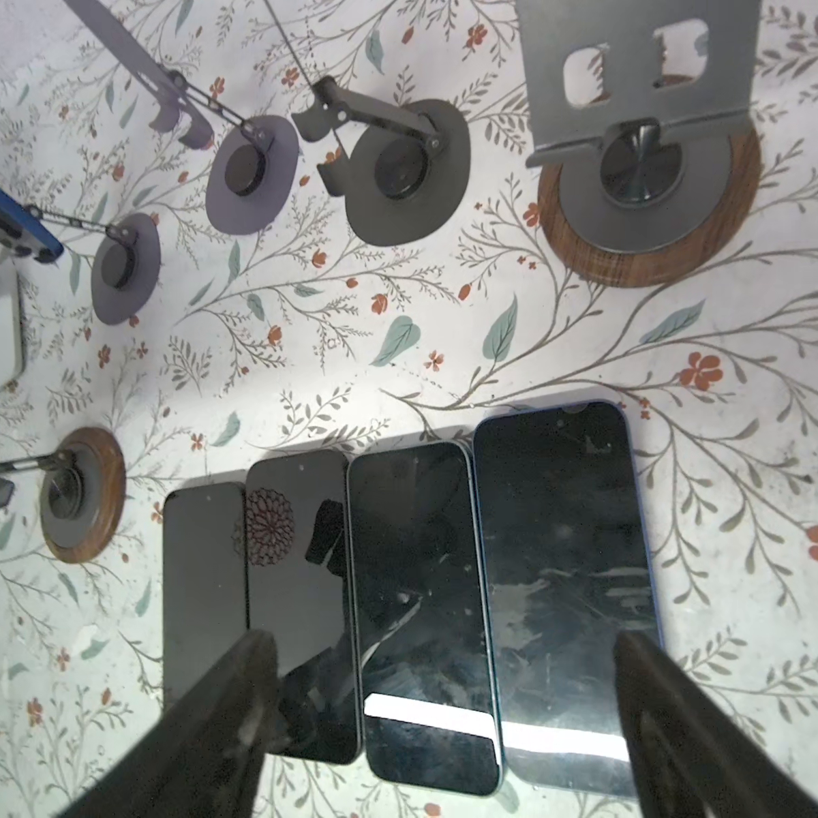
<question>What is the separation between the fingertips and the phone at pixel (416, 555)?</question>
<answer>about 13.4 cm</answer>
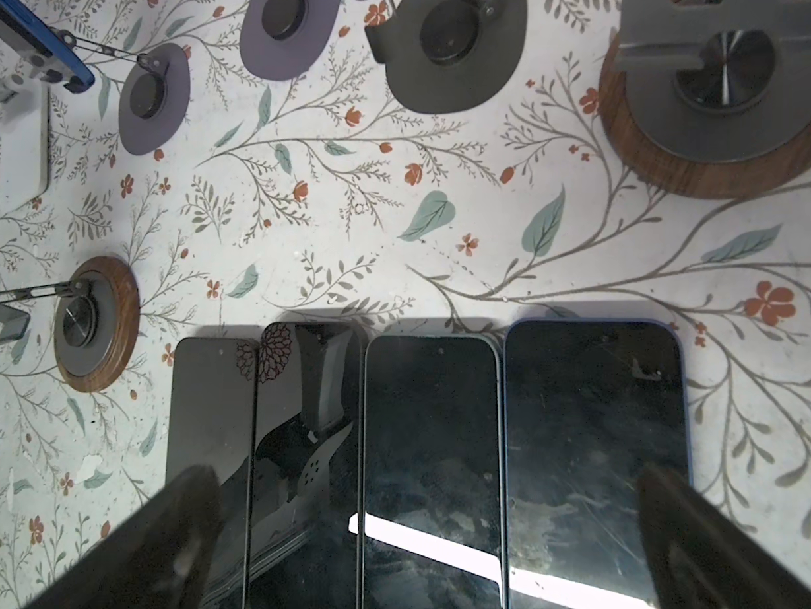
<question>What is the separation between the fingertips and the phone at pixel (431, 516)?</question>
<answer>about 12.9 cm</answer>
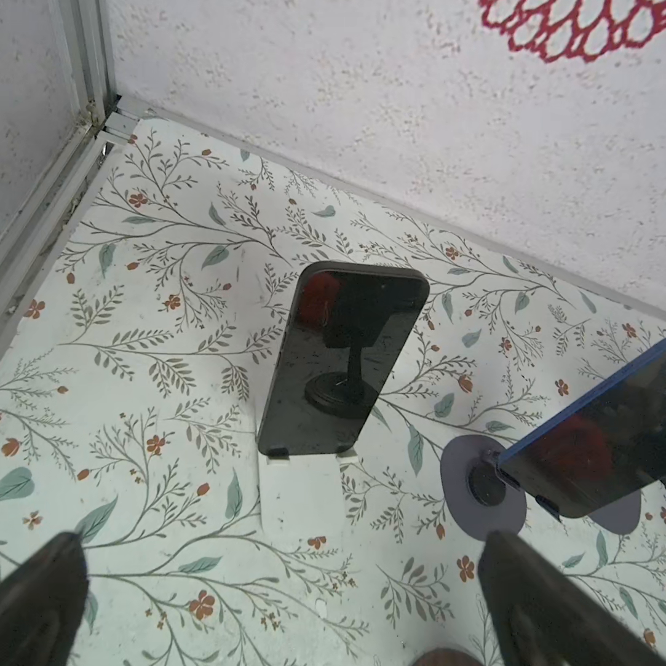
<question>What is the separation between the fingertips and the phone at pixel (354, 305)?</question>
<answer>about 13.4 cm</answer>
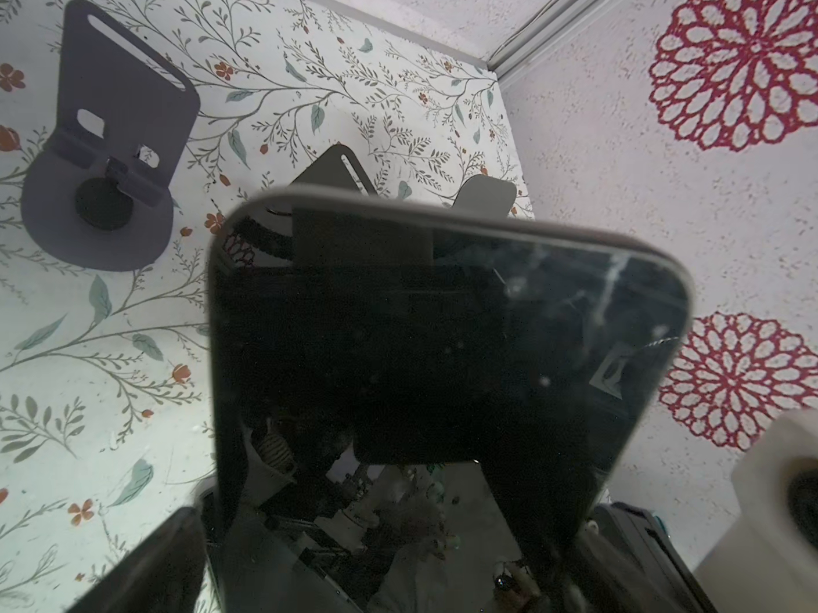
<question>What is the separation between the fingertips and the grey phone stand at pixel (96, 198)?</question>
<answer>about 26.1 cm</answer>
